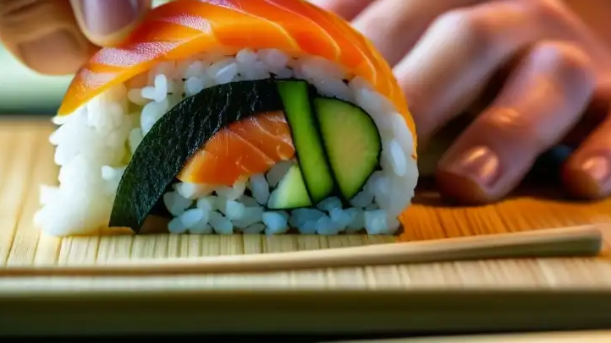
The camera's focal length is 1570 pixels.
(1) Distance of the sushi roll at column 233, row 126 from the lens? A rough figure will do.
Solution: 0.33 m.
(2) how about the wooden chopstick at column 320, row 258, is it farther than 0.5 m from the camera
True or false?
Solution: False.
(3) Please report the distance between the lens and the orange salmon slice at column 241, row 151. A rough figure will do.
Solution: 0.33 m.
